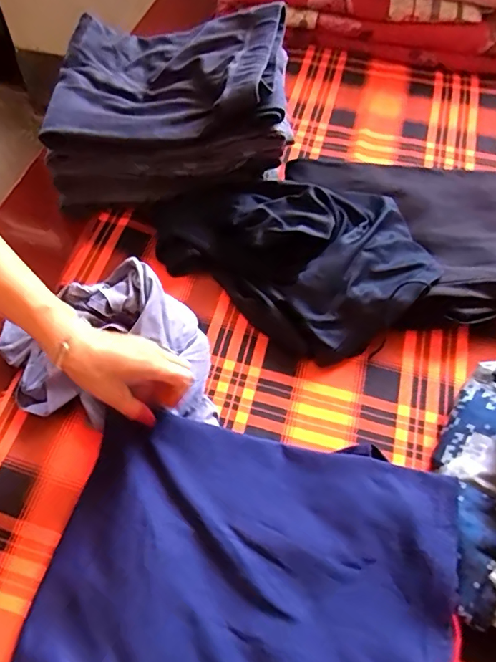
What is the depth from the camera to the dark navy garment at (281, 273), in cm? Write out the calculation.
Edges: (158, 260), (435, 260)
Real size parallel to the image plane ≈ 36.8 cm
Size in pixels = 435 − 158 = 277 px
Focal length ≈ 490 px
Distance = focal length × real size / size in pixels = 490 × 36.8 / 277 = 65.1 cm
